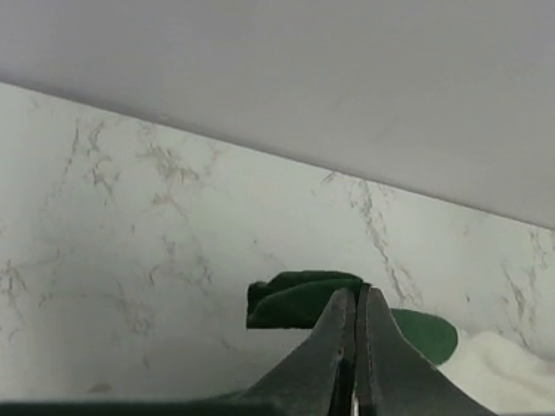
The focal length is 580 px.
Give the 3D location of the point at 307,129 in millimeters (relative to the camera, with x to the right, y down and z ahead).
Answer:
(22, -56, 413)

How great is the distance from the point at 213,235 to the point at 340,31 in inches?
6.02

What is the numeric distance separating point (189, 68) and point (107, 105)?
6.9 centimetres

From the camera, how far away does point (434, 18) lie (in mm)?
312

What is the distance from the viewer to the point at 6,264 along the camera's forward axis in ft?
1.060

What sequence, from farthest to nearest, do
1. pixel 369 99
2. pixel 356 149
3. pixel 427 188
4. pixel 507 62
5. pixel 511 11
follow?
pixel 427 188, pixel 356 149, pixel 369 99, pixel 507 62, pixel 511 11

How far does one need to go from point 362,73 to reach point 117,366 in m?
0.221

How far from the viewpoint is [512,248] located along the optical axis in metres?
0.538

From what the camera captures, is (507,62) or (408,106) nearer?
(507,62)

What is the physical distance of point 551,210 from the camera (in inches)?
21.41

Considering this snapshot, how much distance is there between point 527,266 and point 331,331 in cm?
49.2

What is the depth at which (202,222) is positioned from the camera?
38.8 centimetres

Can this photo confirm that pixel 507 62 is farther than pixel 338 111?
No

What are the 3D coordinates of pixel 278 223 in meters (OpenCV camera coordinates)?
(0.001, 0.011, 0.417)

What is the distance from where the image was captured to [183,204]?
38.7 centimetres

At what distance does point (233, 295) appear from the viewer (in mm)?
377

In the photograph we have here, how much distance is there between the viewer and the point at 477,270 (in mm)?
500

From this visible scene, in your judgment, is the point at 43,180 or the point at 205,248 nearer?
the point at 43,180

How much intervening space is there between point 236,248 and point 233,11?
0.153 meters

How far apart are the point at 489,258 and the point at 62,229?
14.16 inches

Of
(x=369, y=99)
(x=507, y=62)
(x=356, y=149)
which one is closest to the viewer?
(x=507, y=62)

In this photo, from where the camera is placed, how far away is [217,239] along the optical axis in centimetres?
38.8

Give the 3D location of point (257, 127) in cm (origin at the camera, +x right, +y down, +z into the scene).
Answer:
(-1.3, -5.6, 41.2)
